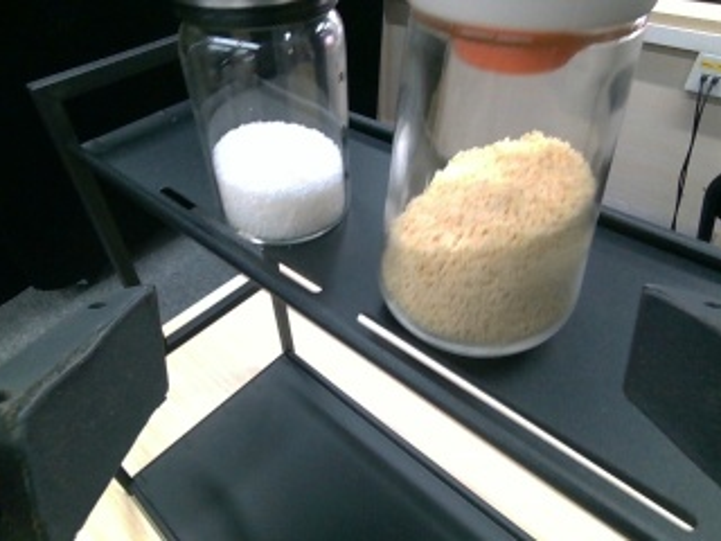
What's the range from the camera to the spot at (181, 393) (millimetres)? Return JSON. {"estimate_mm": 498}
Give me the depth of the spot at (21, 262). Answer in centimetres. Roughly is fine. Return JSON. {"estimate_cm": 123}
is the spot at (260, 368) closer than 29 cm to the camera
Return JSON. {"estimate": false}
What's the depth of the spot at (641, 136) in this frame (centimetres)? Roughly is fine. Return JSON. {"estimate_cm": 185}
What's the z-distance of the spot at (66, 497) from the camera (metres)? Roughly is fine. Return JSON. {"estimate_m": 0.06}
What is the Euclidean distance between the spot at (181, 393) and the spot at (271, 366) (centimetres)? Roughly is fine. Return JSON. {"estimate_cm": 9}
